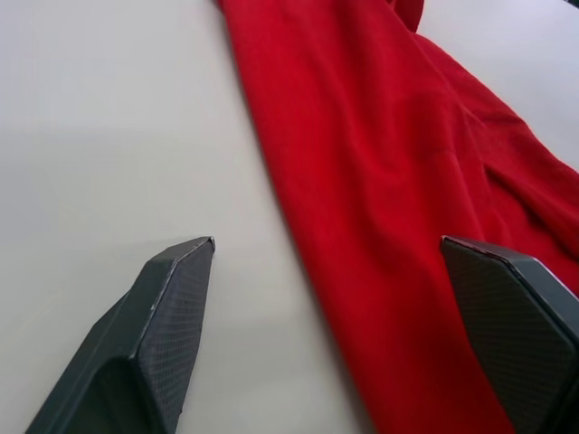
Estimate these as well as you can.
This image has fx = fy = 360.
Q: The spot at pixel (393,224) is how far from the camera?
[A] 8 centimeters
[B] 11 centimeters
A: B
Q: The spot at pixel (352,100) is how far from the camera?
[A] 24 centimeters
[B] 10 centimeters
[C] 6 centimeters
[D] 15 centimeters
A: D
Q: The spot at pixel (325,274) is how far from the camera?
[A] 17 centimeters
[B] 29 centimeters
[C] 10 centimeters
A: C
Q: The spot at pixel (208,155) is how far from the camera?
[A] 13 centimeters
[B] 6 centimeters
[C] 56 centimeters
[D] 27 centimeters
A: A
Q: The spot at pixel (374,51) is how far from the camera?
[A] 37 centimeters
[B] 17 centimeters
A: B
Q: The spot at pixel (536,193) is how far from the camera?
[A] 15 centimeters
[B] 28 centimeters
A: A
